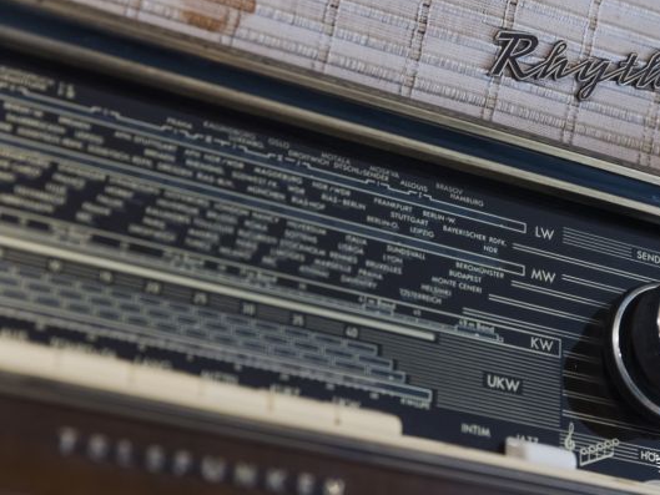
**Question:** distance the spot at (x=107, y=272) and the spot at (x=338, y=56)
In centimetres, please. Round it.
**Answer:** About 10 centimetres.

**Question:** What distance is there between the small control button at pixel (x=540, y=454) and the spot at (x=447, y=67) (centimetres)? Round it.
**Answer:** About 13 centimetres.

**Question:** i need the depth for the small control button at pixel (x=540, y=454)
In centimetres, please. Round it.
**Answer:** About 41 centimetres.

**Question:** How far back from the lens is the spot at (x=107, y=272) (centimetres)? Round it.
**Answer:** About 40 centimetres.

